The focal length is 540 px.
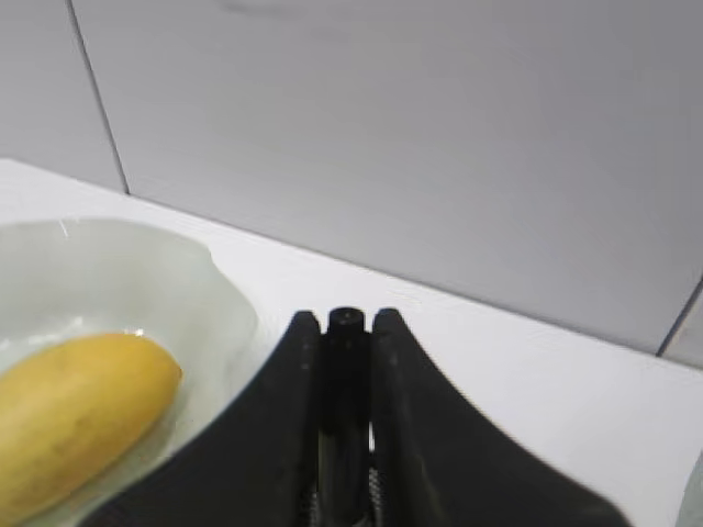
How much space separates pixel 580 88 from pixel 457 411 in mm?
192

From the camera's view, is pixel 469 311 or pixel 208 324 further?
pixel 469 311

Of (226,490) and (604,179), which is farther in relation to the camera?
(604,179)

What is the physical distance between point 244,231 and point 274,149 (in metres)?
0.080

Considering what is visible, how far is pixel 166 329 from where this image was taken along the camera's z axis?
0.296 meters

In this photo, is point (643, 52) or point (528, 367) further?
point (528, 367)

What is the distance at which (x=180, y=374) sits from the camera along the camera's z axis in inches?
9.85

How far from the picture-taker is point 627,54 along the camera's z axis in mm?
214

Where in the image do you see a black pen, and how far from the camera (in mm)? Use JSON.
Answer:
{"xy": [346, 367], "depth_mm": 112}

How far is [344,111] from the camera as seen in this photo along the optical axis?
0.940ft

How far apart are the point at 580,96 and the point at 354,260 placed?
0.562ft

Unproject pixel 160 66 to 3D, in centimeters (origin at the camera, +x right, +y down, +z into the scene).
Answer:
(-11.4, -10.5, 32.2)

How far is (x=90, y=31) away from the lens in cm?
32.8

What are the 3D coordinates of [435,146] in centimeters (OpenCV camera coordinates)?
(4.2, -5.0, 27.6)

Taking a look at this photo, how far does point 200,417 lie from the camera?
251 millimetres

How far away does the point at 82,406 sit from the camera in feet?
0.705

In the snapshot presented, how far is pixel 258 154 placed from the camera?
33.2 centimetres

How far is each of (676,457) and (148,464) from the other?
0.781ft
